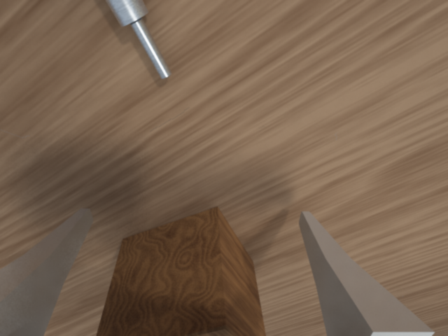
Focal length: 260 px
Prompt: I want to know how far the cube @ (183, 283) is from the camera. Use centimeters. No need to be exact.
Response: Approx. 11 cm.

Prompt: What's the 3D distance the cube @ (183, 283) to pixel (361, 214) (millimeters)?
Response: Approx. 102 mm.

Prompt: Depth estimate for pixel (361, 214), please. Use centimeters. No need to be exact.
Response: Approx. 14 cm.

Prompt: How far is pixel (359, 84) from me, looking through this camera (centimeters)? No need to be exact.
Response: Approx. 10 cm.

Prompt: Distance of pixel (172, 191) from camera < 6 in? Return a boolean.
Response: True

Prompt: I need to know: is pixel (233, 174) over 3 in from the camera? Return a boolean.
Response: True

